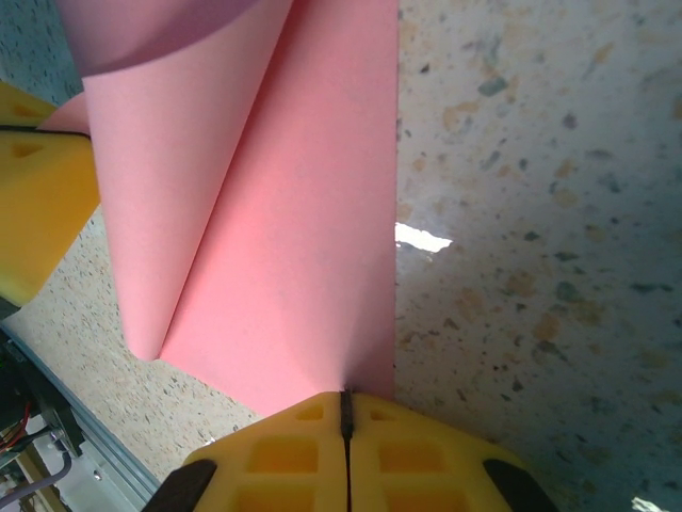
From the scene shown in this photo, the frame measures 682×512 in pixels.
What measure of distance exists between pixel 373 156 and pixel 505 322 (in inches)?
1.26

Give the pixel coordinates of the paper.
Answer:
[309,213]

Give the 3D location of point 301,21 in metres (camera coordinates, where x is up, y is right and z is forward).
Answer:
(0.036, -0.006, 0.062)

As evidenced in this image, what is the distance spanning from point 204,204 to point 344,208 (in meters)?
0.04

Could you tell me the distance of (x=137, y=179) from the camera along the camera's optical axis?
8.2cm

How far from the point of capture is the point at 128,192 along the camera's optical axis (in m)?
0.09

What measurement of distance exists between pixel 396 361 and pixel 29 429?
0.50m

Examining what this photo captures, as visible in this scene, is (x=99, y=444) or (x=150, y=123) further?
(x=99, y=444)

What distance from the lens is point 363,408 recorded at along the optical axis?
82 mm

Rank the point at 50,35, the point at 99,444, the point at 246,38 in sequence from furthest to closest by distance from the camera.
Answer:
the point at 99,444 → the point at 50,35 → the point at 246,38

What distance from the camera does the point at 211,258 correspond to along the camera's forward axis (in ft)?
0.34

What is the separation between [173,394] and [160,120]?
0.424 ft

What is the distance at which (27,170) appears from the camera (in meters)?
0.09

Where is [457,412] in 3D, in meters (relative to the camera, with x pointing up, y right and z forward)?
(-0.027, 0.021, 0.075)

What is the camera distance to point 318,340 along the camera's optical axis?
0.09m

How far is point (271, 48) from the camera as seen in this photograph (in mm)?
66

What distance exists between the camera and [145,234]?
0.306ft

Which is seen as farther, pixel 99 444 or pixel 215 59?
pixel 99 444
